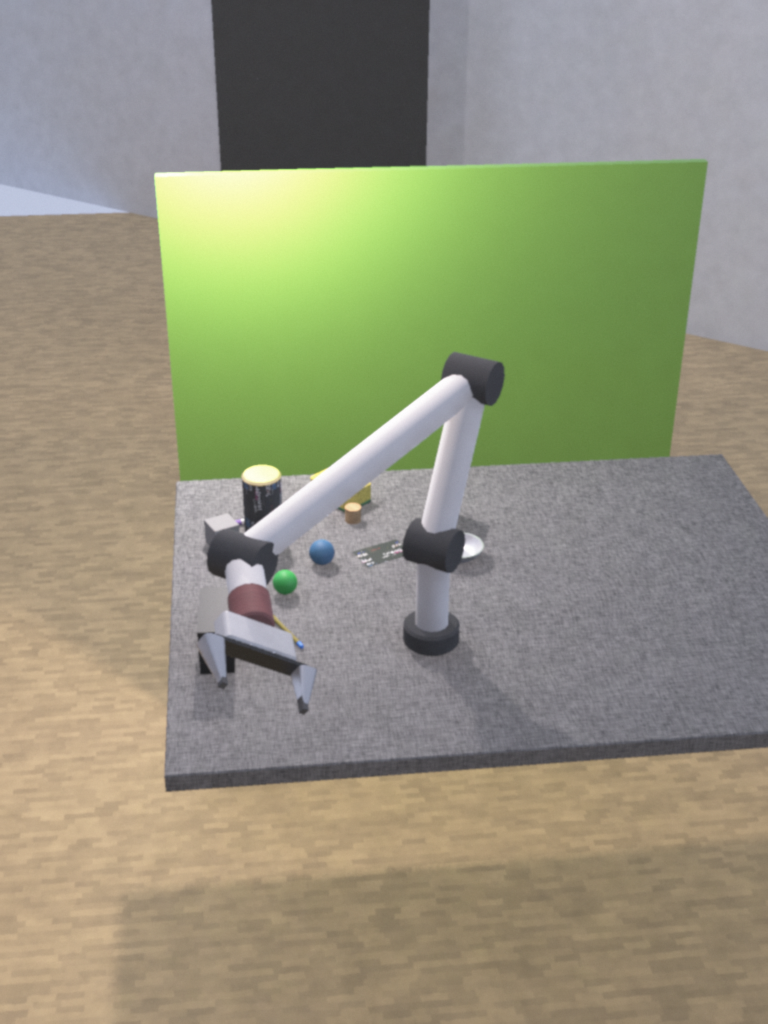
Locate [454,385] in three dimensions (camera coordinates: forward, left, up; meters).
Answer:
(1.863, -0.099, 0.178)

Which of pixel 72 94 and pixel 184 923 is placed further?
pixel 72 94

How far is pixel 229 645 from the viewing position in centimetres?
160.5

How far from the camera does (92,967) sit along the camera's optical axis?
8.260ft

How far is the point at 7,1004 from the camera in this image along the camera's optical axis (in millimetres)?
2443

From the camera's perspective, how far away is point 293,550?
2.237 m

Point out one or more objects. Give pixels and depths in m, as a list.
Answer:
- can (260, 493): 2.198 m

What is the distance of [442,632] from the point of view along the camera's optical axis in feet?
6.480

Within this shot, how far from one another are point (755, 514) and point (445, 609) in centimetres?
70.1

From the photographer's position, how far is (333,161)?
4.436 m

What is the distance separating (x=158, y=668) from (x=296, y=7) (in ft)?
7.161

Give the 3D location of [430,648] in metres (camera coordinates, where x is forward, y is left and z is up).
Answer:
(1.970, -0.069, -0.204)

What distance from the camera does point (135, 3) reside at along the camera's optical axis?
233.84 inches

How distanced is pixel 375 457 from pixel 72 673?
1749 mm

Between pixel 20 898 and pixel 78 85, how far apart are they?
4680mm

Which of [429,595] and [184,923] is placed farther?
[184,923]

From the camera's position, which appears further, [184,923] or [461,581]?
[184,923]

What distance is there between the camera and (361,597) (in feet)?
6.944
